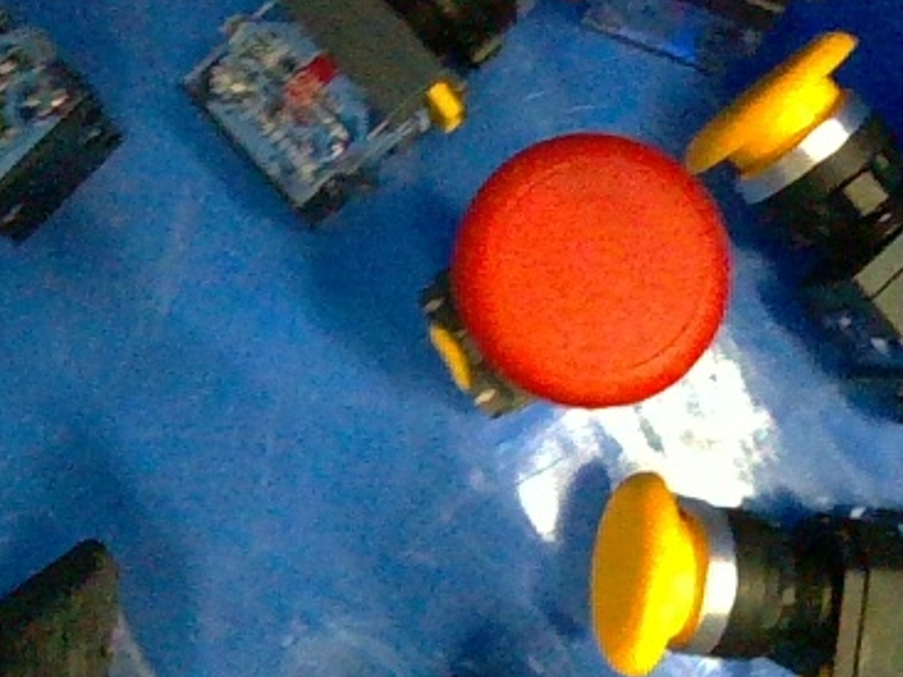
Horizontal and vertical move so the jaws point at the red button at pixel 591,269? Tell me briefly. Shift it 13 mm right and 16 mm up.
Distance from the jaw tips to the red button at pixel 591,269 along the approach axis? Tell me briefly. 42 mm from the fingertips.
